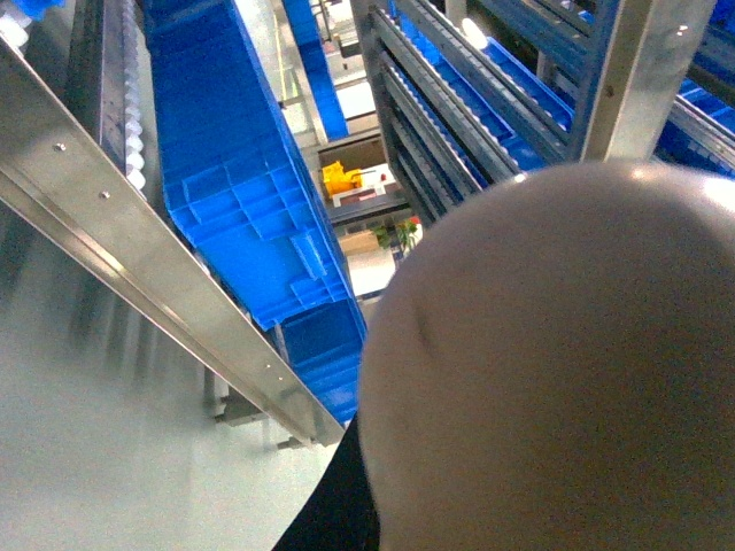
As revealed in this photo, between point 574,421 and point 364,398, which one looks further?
point 364,398

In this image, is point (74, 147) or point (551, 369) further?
point (74, 147)

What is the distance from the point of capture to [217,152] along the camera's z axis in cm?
57.1

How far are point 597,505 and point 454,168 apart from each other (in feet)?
3.839

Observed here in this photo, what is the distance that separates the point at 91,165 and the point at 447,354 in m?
0.446

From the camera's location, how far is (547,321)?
0.243 feet

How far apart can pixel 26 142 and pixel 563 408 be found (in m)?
0.467

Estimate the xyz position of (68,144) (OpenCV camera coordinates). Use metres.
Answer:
(-0.267, -0.123, 0.391)

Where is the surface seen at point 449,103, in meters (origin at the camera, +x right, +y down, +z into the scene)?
(0.163, -0.418, 1.040)

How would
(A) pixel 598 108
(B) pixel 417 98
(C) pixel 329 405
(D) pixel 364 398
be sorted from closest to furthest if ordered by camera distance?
(D) pixel 364 398 < (A) pixel 598 108 < (C) pixel 329 405 < (B) pixel 417 98

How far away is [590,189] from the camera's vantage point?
79mm

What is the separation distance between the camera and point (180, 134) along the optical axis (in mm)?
603

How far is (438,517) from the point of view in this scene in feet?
0.273

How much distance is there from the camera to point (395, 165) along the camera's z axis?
168.1 cm

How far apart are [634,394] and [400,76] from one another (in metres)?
1.492

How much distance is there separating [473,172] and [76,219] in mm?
877

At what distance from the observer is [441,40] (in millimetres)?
957

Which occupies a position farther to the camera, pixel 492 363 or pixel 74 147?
pixel 74 147

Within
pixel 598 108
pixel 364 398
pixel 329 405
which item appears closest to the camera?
pixel 364 398

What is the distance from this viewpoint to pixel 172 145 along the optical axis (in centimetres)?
59.3

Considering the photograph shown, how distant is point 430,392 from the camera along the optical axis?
8.5 centimetres

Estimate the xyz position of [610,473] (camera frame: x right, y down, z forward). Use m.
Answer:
(0.035, 0.028, 0.069)

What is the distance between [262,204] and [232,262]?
11.2 centimetres
